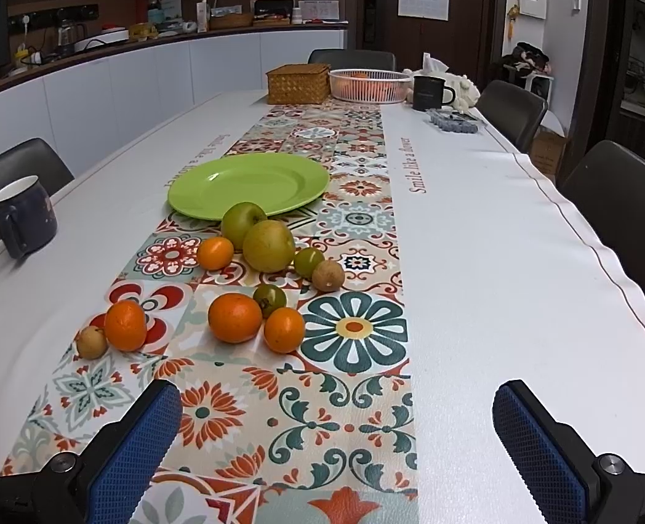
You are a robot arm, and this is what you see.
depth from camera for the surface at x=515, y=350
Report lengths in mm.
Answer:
281
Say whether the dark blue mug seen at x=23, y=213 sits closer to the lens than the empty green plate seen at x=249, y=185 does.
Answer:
Yep
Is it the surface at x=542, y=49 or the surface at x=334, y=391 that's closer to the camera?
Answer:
surface at x=334, y=391
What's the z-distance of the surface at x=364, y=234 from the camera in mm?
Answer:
428
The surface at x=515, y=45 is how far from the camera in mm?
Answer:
1917
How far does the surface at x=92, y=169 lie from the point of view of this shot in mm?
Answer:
672
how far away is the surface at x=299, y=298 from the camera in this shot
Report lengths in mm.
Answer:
341
